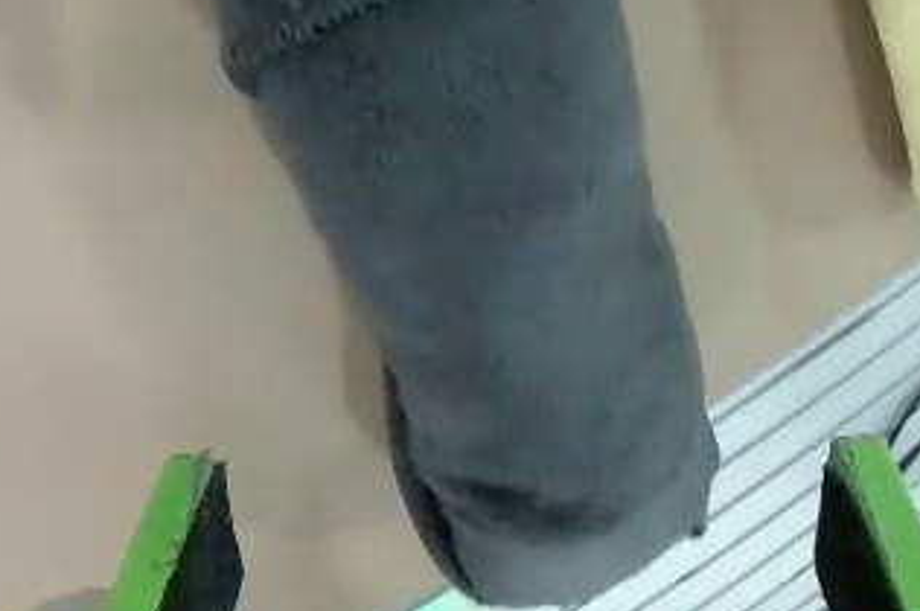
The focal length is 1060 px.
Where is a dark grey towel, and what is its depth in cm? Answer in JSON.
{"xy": [443, 135], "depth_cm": 19.0}
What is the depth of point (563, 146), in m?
0.198
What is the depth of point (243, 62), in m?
0.192
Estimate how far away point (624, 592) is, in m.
0.539
